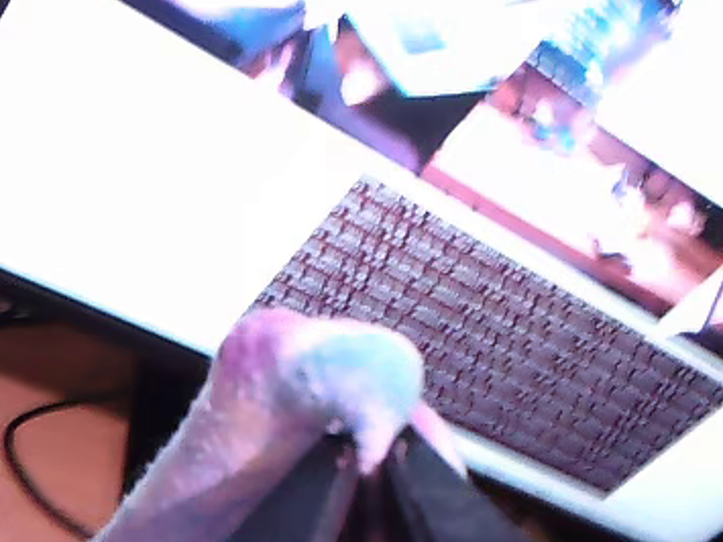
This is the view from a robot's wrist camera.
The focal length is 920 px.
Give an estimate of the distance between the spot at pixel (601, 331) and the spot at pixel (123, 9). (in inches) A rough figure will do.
11 inches
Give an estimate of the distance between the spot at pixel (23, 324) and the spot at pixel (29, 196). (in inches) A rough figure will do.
8 inches
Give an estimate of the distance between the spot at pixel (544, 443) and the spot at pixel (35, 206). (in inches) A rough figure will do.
12 inches
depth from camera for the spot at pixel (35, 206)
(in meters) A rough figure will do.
0.39 meters
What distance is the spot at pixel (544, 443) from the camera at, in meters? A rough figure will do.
0.54 meters
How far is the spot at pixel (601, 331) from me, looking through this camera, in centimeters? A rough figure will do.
48 centimeters
